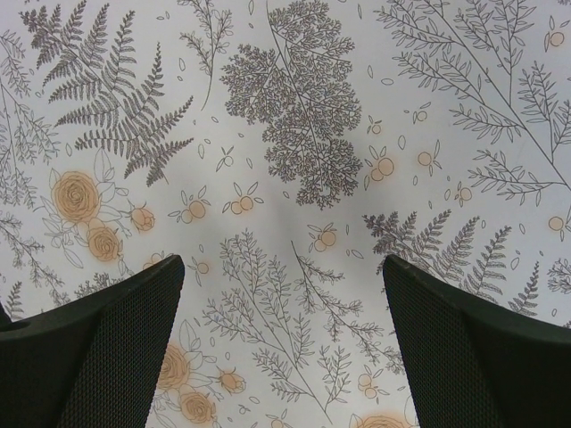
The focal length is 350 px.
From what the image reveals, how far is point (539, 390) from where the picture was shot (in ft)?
0.19

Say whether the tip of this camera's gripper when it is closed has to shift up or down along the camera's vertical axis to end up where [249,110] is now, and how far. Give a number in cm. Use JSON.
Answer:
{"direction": "up", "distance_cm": 9.1}

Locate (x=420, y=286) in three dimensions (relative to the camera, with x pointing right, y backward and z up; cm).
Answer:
(4.2, -10.9, -2.1)

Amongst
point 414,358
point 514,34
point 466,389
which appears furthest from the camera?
point 514,34

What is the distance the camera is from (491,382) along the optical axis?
0.07 m

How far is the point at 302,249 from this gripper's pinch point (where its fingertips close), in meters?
0.09

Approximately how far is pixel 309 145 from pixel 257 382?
177 millimetres

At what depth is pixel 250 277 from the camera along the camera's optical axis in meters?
0.25

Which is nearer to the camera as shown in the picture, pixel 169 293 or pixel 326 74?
pixel 169 293

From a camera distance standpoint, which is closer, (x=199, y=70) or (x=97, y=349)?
(x=97, y=349)

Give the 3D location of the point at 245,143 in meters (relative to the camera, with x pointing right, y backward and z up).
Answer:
(-0.027, -0.238, 0.051)

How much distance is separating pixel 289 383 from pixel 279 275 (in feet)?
0.27

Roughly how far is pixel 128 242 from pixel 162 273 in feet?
0.52

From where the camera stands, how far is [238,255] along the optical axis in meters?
0.25

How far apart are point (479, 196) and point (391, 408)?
0.16 m

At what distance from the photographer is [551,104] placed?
20.4 centimetres

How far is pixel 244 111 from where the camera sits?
0.23 meters

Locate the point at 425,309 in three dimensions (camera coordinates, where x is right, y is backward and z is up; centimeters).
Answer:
(4.2, -10.5, -2.8)

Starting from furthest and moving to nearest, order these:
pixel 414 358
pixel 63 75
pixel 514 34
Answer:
pixel 63 75 → pixel 514 34 → pixel 414 358

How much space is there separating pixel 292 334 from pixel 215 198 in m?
0.11

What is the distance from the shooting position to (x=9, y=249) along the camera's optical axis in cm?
28.2

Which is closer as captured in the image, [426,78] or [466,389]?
[466,389]

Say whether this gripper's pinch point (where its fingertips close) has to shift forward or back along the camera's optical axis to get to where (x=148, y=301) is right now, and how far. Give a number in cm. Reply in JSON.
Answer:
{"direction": "back", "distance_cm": 3.7}

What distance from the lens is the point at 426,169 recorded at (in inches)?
8.69

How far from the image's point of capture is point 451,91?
21.2 centimetres

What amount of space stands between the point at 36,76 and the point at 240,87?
0.16 m

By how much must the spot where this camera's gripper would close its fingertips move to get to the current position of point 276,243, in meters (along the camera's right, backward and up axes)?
(-0.005, -0.095, 0.001)
